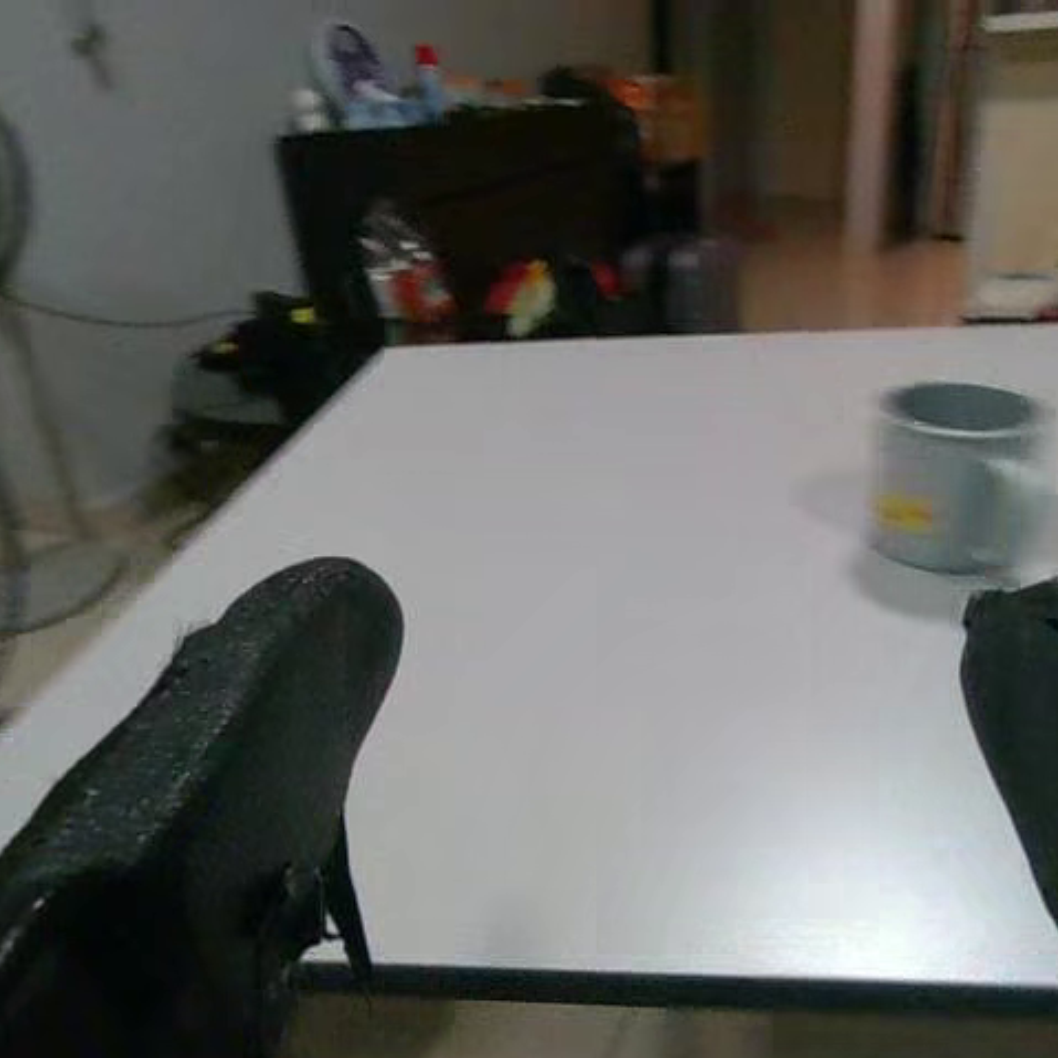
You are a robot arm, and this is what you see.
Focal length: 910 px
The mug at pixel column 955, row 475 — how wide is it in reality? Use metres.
About 0.065 metres, judging by the image.
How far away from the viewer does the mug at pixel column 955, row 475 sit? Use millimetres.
Estimated at 394 millimetres.
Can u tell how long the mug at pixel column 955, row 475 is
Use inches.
Around 3.7 inches, longest side.
